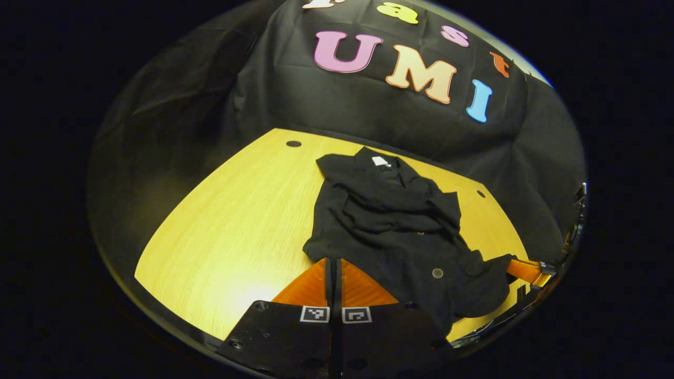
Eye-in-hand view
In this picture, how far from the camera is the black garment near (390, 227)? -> Looks like 0.278 m.
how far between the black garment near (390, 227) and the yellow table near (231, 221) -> Roughly 0.272 m.
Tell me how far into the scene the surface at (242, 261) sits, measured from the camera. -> Estimated at 0.184 m.
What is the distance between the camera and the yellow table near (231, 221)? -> Estimated at 0.233 m.
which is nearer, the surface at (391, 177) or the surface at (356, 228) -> It's the surface at (356, 228).
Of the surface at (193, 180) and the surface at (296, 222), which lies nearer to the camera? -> The surface at (296, 222), by the look of it.
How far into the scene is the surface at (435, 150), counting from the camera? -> It's roughly 0.734 m from the lens.
